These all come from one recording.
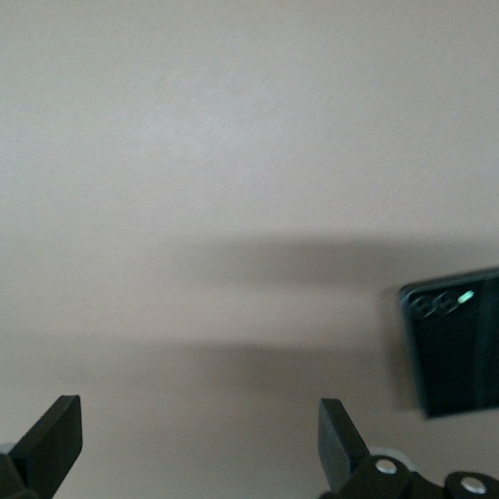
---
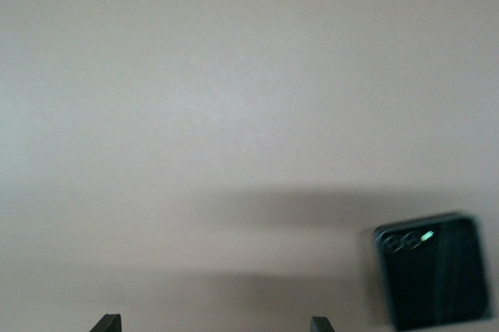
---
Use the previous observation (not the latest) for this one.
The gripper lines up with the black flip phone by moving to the right.
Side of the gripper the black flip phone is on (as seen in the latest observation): right
